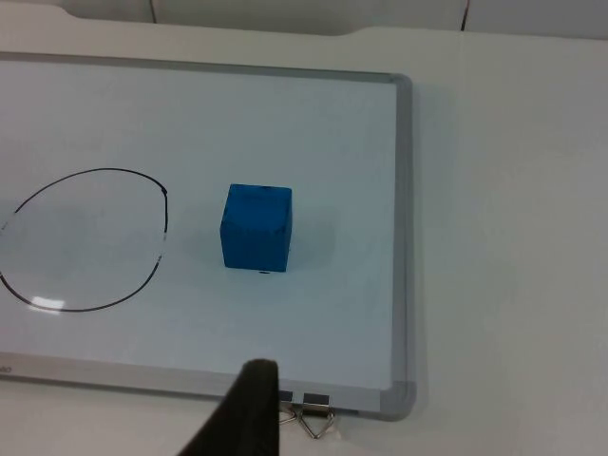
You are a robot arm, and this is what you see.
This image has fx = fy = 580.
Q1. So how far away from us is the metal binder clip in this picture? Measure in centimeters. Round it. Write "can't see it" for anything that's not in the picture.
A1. 39 cm

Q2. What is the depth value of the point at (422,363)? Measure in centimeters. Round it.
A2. 42 cm

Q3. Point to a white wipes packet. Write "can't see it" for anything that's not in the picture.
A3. can't see it

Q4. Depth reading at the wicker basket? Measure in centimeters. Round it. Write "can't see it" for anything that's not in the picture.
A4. can't see it

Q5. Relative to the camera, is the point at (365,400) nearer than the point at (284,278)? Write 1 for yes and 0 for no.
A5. 1

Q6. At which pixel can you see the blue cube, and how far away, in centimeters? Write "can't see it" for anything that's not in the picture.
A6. (256,228), 43 cm

